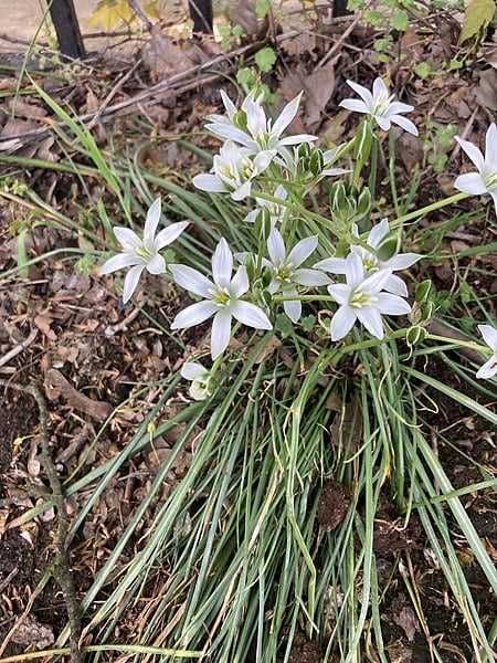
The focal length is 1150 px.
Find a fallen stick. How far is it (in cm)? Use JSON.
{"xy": [76, 396], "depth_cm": 52.9}
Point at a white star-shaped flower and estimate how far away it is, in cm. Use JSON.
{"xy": [218, 298], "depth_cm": 41.7}
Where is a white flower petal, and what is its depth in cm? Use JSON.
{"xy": [222, 264], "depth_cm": 41.5}
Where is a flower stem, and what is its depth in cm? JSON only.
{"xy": [429, 209], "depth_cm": 42.6}
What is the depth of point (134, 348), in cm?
54.5
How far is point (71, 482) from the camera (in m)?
0.509
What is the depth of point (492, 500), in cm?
48.4
